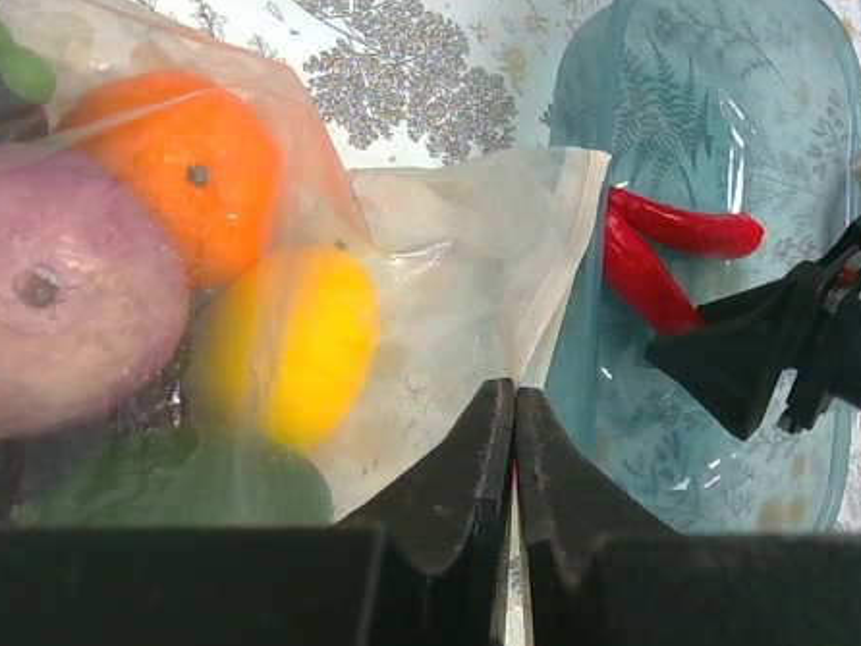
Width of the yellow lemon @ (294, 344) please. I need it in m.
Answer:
0.061m.
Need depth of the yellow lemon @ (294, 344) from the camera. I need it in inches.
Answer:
10.6in.
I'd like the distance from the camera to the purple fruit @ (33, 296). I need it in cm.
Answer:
19.6cm.
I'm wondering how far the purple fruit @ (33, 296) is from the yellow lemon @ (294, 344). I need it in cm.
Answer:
8.8cm.
